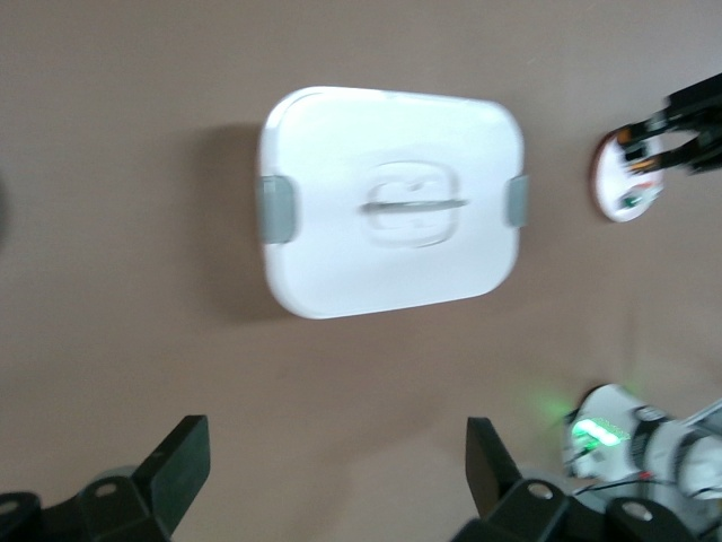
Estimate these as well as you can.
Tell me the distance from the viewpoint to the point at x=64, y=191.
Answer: 0.476 m from the camera.
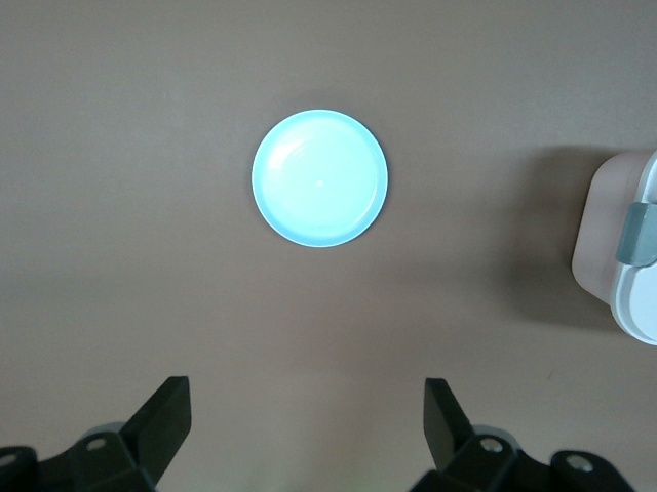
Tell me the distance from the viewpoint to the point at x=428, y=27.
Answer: 0.514 m from the camera.
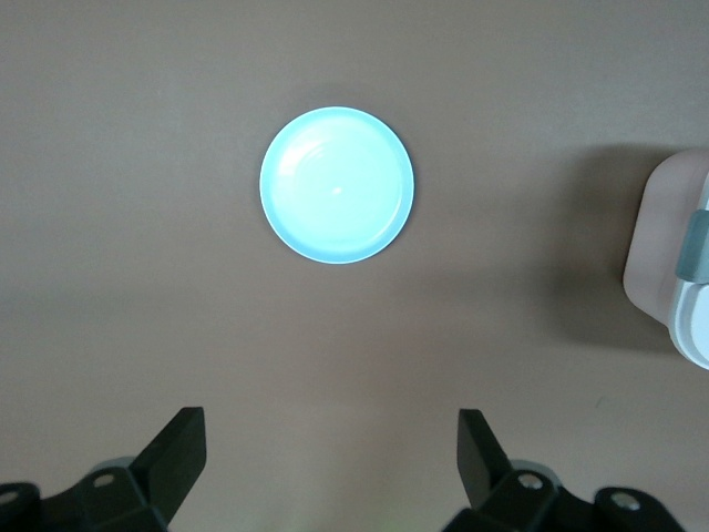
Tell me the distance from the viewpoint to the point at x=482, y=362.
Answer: 0.578 m from the camera.
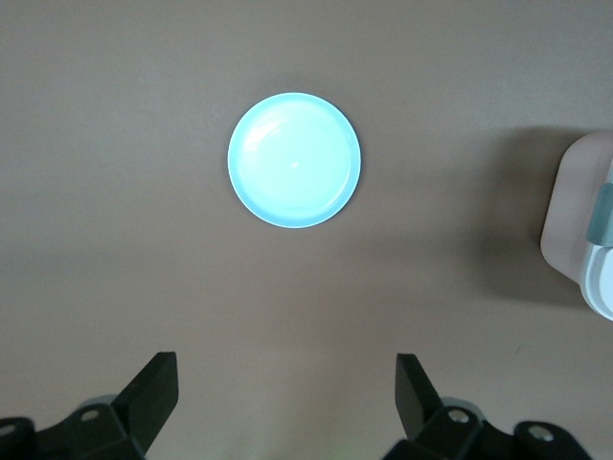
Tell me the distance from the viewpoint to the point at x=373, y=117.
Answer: 0.515 m from the camera.
